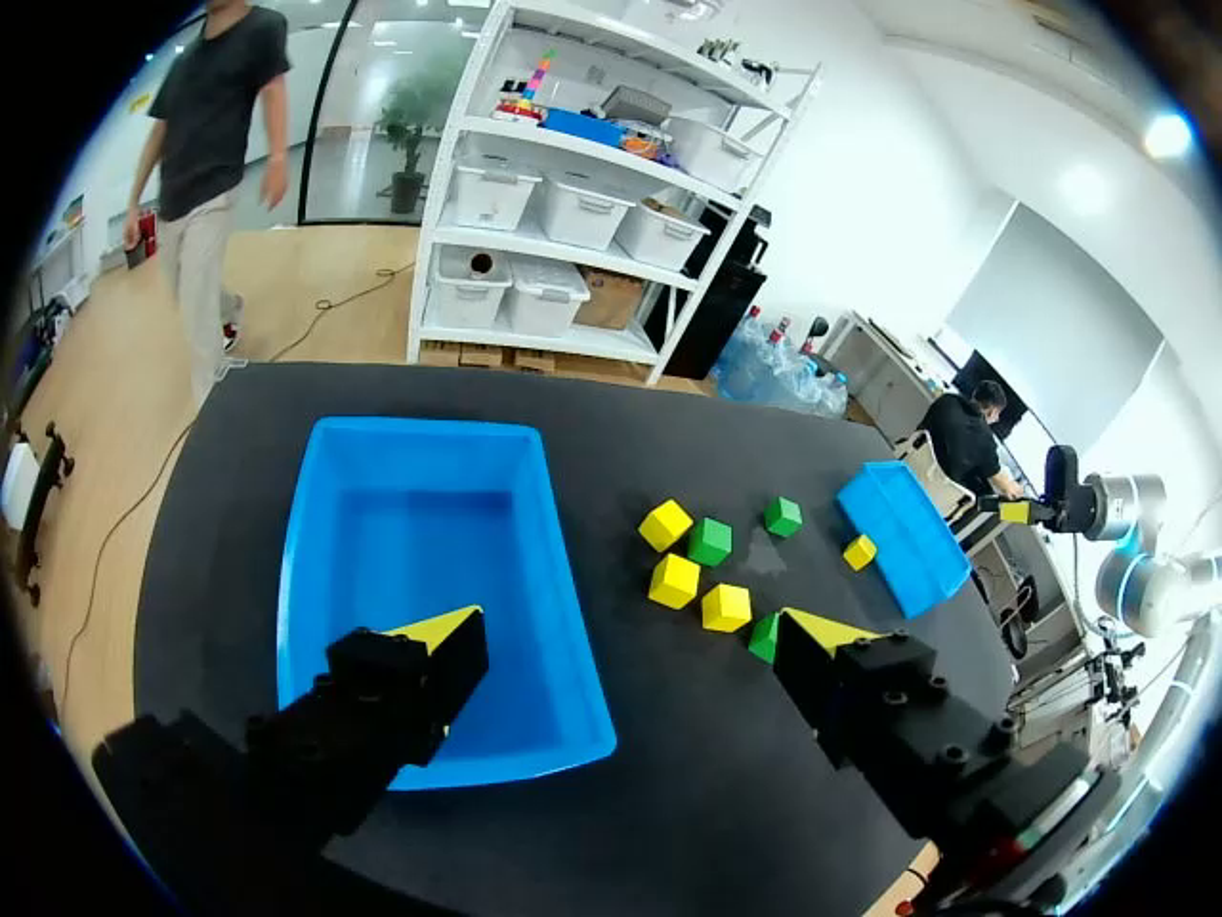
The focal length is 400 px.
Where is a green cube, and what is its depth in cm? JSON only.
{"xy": [711, 543], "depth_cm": 34.6}
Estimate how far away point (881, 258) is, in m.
2.084
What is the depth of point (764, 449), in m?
0.541
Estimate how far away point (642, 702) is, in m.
0.254
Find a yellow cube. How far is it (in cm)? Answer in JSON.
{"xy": [676, 577], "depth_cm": 30.6}
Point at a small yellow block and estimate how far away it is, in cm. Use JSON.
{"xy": [728, 602], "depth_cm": 30.9}
